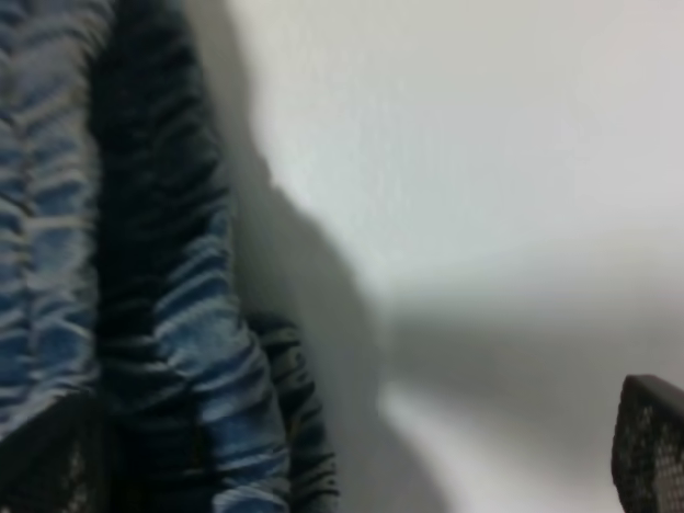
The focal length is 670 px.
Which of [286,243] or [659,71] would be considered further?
[286,243]

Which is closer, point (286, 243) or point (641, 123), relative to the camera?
point (641, 123)

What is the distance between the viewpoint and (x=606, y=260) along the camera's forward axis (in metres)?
0.143

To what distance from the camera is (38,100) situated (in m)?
0.138

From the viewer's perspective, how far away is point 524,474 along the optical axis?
156 millimetres

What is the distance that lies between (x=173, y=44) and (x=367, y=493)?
4.72 inches

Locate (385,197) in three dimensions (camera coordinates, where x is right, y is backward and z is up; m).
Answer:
(0.010, -0.157, 0.014)

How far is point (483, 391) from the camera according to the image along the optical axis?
156 millimetres

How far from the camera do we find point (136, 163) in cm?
15.6

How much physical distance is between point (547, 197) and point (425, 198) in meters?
0.027

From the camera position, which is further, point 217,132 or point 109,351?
point 217,132

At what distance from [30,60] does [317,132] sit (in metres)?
0.063

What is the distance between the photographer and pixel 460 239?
0.501 feet

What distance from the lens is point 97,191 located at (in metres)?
0.138

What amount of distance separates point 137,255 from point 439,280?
68 mm

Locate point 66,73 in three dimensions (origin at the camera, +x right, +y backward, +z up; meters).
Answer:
(-0.056, -0.136, 0.037)

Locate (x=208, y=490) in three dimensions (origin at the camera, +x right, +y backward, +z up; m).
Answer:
(-0.029, -0.145, -0.051)

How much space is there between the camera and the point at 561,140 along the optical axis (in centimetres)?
14.3

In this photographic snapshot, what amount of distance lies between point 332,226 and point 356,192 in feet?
0.034

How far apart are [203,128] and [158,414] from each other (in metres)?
0.066

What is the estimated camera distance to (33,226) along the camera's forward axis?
0.141m
